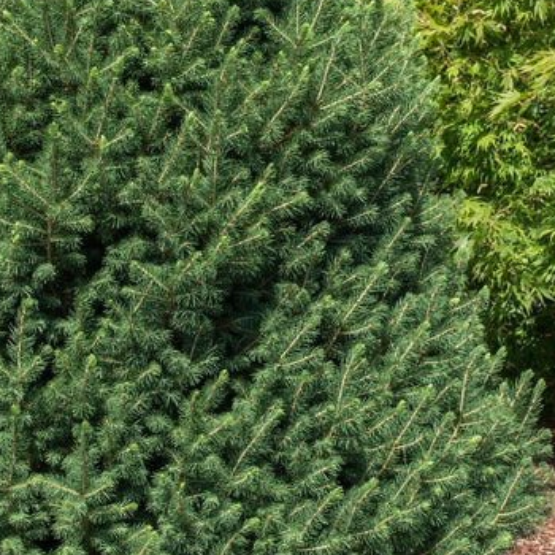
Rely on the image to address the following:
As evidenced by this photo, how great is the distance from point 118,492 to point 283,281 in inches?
28.1

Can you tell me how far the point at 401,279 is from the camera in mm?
3416

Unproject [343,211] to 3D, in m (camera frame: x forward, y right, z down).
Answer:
(3.24, 0.18, -0.19)

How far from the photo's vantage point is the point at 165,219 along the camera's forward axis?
2.97 metres

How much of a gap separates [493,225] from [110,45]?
149 inches

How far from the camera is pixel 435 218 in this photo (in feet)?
11.4

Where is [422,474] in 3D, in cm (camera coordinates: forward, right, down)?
(320, 39, 53)

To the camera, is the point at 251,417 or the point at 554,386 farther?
the point at 554,386

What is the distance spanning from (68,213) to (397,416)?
1036mm

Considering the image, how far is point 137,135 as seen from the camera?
300cm

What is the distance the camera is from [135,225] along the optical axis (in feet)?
10.0

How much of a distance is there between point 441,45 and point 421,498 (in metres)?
4.24

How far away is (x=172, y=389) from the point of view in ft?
9.95

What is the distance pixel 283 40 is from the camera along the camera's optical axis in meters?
3.15

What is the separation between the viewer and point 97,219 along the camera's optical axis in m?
3.05

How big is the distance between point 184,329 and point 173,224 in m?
0.28

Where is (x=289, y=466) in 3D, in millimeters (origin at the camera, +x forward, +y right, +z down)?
(3031, 27, 490)

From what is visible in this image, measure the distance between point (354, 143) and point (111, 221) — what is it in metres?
0.73

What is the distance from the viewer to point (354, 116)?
3.20 m

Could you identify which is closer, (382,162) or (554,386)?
(382,162)
